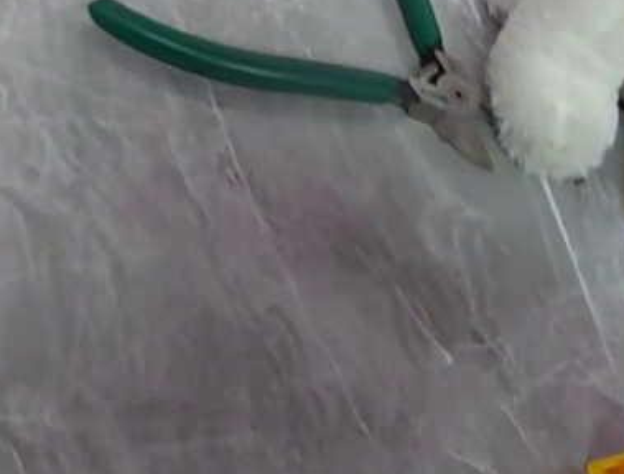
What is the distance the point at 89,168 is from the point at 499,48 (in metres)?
0.148

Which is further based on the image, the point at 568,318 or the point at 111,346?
the point at 568,318

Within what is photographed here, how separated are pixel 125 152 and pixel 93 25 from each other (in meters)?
0.049

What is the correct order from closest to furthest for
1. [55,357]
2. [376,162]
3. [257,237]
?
[55,357]
[257,237]
[376,162]

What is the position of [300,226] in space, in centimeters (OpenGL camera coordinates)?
(-0.3, 0.3, -20.4)

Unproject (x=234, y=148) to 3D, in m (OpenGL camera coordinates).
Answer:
(-0.024, 0.026, -0.207)

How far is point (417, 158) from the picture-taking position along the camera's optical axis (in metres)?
0.230

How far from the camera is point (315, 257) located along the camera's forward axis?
20.2cm

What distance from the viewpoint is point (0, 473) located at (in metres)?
0.147

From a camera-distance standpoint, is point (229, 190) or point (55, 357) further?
point (229, 190)

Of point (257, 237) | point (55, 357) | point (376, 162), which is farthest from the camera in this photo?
point (376, 162)

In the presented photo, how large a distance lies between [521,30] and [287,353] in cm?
13.8

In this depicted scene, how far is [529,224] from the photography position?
23.6 centimetres

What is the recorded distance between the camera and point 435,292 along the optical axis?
210 mm

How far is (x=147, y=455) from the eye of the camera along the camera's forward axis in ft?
0.532

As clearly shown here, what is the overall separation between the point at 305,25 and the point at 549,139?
94 millimetres

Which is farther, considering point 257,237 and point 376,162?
point 376,162

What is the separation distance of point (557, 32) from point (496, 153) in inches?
2.00

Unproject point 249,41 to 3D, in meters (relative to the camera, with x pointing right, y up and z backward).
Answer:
(-0.022, 0.065, -0.226)

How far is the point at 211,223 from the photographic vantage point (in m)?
0.194

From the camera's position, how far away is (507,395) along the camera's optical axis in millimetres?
204

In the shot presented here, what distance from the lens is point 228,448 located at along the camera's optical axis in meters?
0.170

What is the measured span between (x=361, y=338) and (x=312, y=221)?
0.037 meters
